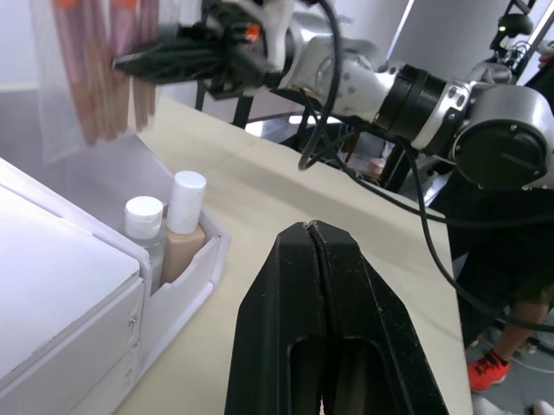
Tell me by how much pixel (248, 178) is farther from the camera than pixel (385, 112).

by 24.1 centimetres

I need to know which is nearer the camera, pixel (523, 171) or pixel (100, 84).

Pixel (100, 84) is closer to the camera.

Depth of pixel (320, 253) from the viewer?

The depth is 7.4 centimetres.

